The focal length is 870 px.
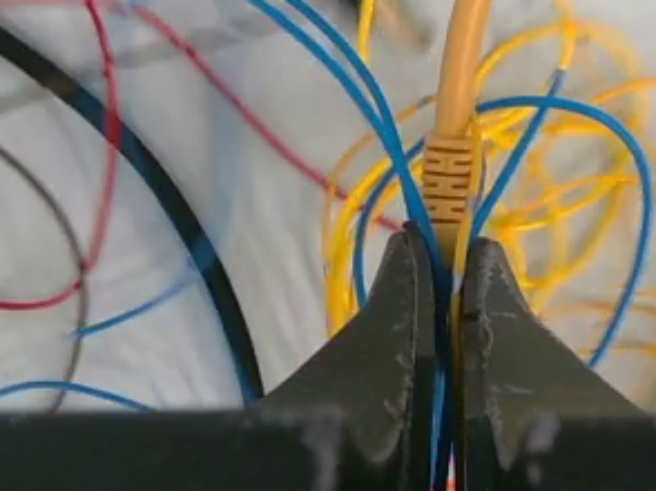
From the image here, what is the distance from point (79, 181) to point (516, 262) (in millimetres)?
128

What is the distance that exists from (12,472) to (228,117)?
0.22 m

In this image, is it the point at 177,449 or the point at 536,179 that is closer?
the point at 177,449

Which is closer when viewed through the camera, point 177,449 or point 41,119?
point 177,449

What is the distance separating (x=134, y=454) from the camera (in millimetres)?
36

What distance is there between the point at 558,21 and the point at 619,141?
0.04 meters

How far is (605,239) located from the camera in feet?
0.87

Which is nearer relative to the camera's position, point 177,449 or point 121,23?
point 177,449

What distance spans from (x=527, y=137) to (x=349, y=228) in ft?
0.19

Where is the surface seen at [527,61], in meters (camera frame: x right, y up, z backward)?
(0.060, 0.055, -0.254)

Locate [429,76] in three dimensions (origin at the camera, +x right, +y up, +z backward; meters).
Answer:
(0.030, 0.050, -0.254)

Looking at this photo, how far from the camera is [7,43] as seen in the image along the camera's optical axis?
24.4cm

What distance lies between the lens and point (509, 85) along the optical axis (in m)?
0.26

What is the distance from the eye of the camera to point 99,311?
261 millimetres

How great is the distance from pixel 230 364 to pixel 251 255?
3.3cm

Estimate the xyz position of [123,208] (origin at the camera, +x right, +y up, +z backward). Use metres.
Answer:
(-0.056, 0.011, -0.256)

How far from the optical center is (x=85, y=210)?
25.5 centimetres

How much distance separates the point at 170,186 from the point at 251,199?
0.02 m

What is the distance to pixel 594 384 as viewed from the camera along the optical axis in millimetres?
86

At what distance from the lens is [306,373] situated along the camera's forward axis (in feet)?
0.31

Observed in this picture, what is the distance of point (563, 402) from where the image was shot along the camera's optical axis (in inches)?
3.20
